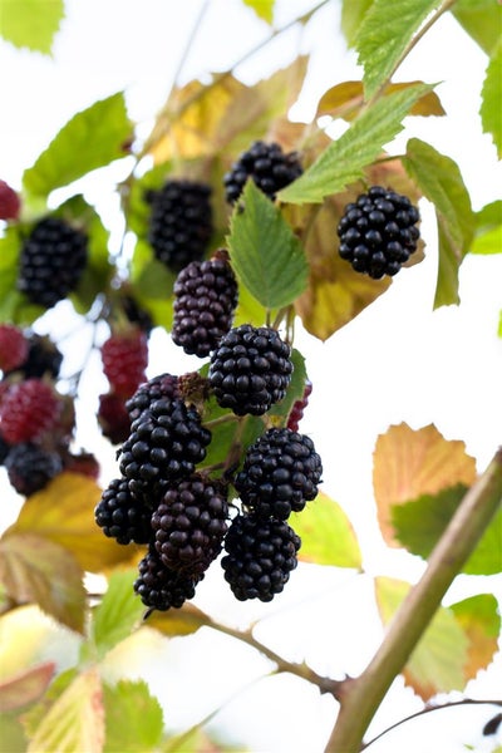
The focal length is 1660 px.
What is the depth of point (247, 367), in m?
0.345
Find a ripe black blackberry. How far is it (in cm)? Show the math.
Pixel: (162, 448)
Edge pixels: (134, 496), (190, 407)
Apparent size = √((190 - 134)² + (496 - 407)²) = 105 px
Real size ≈ 2.2 cm
Depth = focal length · real size / apparent size = 1660 · 2.2 / 105 = 34.8 cm
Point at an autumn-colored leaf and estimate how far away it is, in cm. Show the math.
Pixel: (70, 521)
Edge pixels: (37, 492), (123, 561)
Apparent size = √((123 - 37)² + (561 - 492)²) = 110 px
Real size ≈ 3.3 cm
Depth = focal length · real size / apparent size = 1660 · 3.3 / 110 = 49.8 cm
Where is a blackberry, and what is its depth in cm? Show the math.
Pixel: (203, 304)
Edge pixels: (191, 354), (217, 251)
Apparent size = √((217 - 191)² + (354 - 251)²) = 106 px
Real size ≈ 2.4 cm
Depth = focal length · real size / apparent size = 1660 · 2.4 / 106 = 37.6 cm
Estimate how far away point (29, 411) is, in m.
0.525
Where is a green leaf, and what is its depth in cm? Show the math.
Pixel: (447, 212)
Edge pixels: (429, 144), (458, 301)
Apparent size = √((458 - 429)² + (301 - 144)²) = 160 px
Real size ≈ 3.8 cm
Depth = focal length · real size / apparent size = 1660 · 3.8 / 160 = 39.4 cm
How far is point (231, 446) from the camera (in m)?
0.369
